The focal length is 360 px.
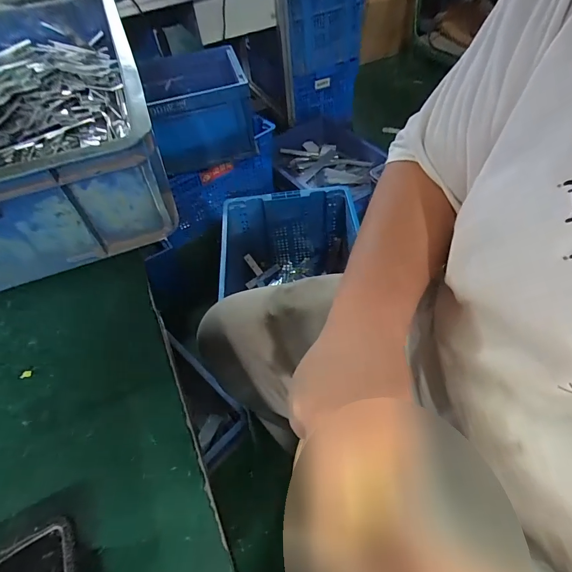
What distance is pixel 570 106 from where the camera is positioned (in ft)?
0.578

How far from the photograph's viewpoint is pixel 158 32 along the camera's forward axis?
1790mm

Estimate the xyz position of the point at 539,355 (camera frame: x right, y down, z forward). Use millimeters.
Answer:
(146, 40, 205)

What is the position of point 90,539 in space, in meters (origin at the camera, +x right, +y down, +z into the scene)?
(-0.131, 0.170, 0.238)

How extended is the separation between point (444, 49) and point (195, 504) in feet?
9.201

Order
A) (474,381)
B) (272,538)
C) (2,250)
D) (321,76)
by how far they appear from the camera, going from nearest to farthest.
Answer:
(474,381) → (2,250) → (272,538) → (321,76)

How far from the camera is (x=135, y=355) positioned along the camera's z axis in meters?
0.321

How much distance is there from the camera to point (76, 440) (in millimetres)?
274

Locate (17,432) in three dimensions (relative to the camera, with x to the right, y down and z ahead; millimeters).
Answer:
(-215, 118, 285)

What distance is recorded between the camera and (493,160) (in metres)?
0.228

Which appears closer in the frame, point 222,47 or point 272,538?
point 272,538

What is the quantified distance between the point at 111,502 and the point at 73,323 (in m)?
0.174

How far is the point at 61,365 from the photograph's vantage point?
322 millimetres

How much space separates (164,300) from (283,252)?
0.609 meters

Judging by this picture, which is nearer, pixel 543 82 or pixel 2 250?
pixel 543 82

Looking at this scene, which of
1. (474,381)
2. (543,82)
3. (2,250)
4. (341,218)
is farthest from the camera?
(341,218)

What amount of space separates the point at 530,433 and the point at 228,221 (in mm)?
1074

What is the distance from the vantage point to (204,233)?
160.2 cm

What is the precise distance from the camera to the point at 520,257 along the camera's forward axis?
209mm

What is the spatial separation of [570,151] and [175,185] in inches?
52.82

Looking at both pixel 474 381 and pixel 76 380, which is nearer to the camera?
pixel 474 381

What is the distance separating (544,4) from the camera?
19.0cm

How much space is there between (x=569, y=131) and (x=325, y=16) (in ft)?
5.600
